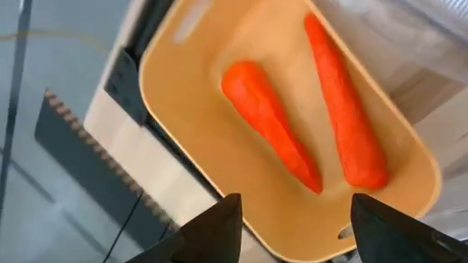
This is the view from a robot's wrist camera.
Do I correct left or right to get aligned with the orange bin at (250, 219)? For the orange bin at (250, 219), it's left.
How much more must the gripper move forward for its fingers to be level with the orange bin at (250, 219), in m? About 0.120 m, forward only.
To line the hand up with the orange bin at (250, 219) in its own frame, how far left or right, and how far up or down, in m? It's 0.027 m to the left and 0.078 m down in the gripper's frame.
